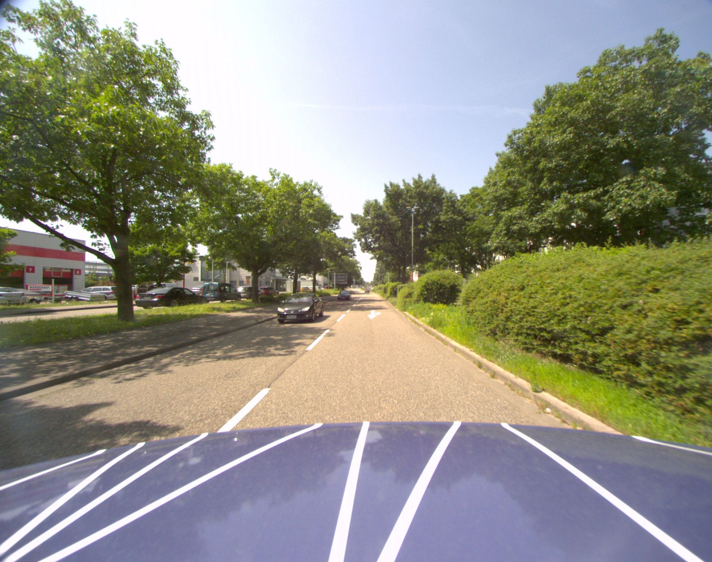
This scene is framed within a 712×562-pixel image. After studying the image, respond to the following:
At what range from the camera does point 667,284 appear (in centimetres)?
308

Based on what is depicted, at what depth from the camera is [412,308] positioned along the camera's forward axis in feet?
45.3

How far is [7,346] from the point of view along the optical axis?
276 inches

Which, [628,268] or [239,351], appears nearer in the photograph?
[628,268]

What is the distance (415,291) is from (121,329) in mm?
13822

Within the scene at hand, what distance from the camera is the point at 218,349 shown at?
7.95m

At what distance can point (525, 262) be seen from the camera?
6.60 m

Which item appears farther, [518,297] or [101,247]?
[101,247]

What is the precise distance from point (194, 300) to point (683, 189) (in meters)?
29.6

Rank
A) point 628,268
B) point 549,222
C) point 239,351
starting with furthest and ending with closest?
1. point 549,222
2. point 239,351
3. point 628,268

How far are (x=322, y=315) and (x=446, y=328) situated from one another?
809cm

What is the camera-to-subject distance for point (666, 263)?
361cm

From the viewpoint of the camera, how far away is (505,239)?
21923mm

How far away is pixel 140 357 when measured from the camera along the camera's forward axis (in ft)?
22.2

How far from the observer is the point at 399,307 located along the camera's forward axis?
1832 centimetres

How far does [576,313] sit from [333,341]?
6.24 meters

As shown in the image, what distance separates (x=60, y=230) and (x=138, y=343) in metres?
5.84

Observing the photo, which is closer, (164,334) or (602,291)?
(602,291)

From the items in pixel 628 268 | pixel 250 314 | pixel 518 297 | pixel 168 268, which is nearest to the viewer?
pixel 628 268

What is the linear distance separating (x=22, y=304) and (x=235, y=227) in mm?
14520

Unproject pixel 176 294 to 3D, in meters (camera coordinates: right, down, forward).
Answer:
(-11.42, 0.84, 17.68)

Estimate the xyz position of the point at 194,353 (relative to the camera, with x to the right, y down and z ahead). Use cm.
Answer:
(-441, 201, 756)

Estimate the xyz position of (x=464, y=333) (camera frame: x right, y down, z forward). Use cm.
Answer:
(276, 133, 670)
